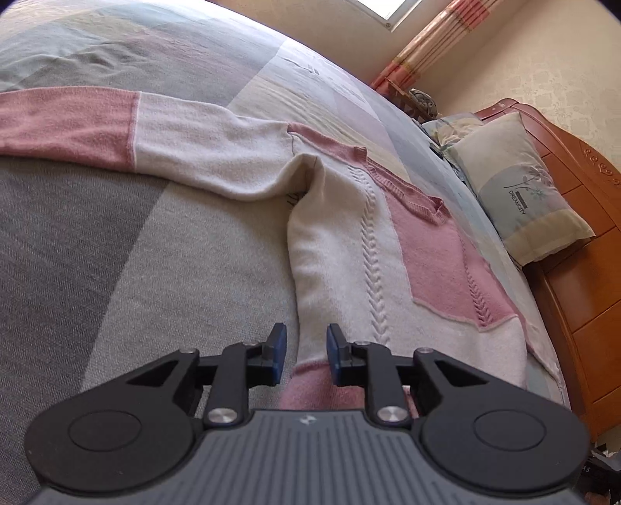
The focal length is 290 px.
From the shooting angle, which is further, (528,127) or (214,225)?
(528,127)

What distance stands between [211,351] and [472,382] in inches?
4.96

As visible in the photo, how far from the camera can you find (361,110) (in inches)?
26.86

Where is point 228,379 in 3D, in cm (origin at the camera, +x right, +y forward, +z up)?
(-2.3, 7.8, -3.5)

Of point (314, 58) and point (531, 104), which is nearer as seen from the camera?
point (314, 58)

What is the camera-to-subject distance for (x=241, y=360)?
90 mm

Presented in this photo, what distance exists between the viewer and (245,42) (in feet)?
1.793

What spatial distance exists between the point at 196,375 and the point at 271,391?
0.067m

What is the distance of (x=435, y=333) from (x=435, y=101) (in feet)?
8.389

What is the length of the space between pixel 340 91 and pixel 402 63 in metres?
1.775

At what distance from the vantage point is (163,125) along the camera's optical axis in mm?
206

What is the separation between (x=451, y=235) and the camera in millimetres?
456

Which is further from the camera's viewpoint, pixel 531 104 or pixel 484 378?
pixel 531 104

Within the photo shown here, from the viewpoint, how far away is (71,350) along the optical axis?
0.325 feet

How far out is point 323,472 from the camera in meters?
0.045

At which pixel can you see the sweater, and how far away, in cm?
(388,248), 31.2 cm

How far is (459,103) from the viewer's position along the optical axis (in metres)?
1.807

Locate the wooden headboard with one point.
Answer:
(574, 272)

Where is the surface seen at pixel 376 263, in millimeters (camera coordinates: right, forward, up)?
(68, 280, -2)
